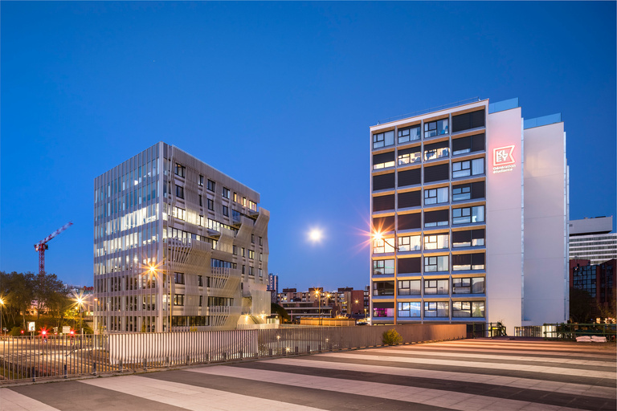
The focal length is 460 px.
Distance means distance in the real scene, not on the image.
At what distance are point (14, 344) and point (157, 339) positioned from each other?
202 inches

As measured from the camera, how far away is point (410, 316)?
64375 millimetres

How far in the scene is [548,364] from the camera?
70.9 feet

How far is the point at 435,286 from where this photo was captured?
206ft

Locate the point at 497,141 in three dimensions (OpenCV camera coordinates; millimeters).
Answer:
(24572, -8295, 60250)

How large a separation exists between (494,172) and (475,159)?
10.4ft

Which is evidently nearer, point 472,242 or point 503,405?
point 503,405

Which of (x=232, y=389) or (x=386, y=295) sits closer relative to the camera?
(x=232, y=389)

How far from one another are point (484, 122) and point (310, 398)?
56446 mm

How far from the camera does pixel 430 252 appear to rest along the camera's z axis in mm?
63500

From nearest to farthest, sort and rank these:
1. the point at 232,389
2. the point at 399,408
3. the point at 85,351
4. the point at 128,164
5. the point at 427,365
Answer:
the point at 399,408 < the point at 232,389 < the point at 85,351 < the point at 427,365 < the point at 128,164

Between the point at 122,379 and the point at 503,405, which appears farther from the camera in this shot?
the point at 122,379

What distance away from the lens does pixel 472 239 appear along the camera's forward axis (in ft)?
201

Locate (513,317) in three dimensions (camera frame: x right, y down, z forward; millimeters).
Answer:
(25415, 13876, 57438)

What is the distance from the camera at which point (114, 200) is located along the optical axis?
76.5m

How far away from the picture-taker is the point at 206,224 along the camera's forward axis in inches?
2958

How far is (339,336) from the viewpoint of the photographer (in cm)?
2847

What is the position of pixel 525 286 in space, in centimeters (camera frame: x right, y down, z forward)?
(2888, 1088, 6188)

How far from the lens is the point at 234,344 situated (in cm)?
2261

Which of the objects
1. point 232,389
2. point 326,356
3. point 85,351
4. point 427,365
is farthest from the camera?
point 326,356

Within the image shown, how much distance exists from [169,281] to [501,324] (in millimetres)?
42907

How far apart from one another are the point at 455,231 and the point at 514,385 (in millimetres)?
49145

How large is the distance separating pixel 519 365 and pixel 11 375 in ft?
67.4
